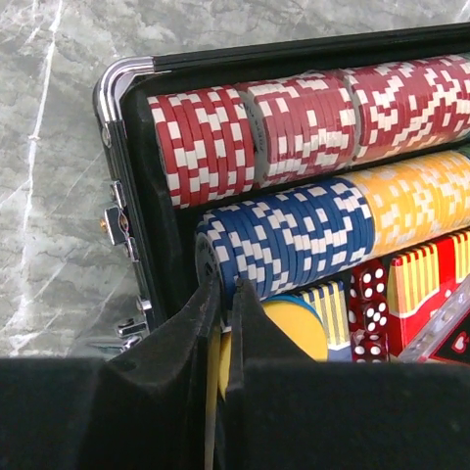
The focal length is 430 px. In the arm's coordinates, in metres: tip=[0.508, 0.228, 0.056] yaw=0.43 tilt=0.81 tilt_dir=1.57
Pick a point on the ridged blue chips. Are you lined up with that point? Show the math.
Ridged blue chips: pixel (293, 236)
Spot straight below the gripper: (190, 260)
Error right in the picture ≈ 0.025 m
Error up in the picture ≈ 0.016 m
Picture right, in the arm's axes = (cos(yaw), sin(yaw)) = (cos(0.43), sin(0.43)) = (0.909, 0.417)
Picture up, in the arm's axes = (-sin(yaw), cos(yaw)) = (-0.417, 0.909)
Move = error right × picture right + error up × picture up = 0.025 × (0.909, 0.417) + 0.016 × (-0.417, 0.909) = (0.016, 0.025) m
Goal = tip + move = (0.508, 0.228) + (0.016, 0.025) = (0.524, 0.253) m
Length of the move = √(0.016² + 0.025²) = 0.030 m
Lined up (within 0.02 m)? 0.030 ≥ 0.02, so no
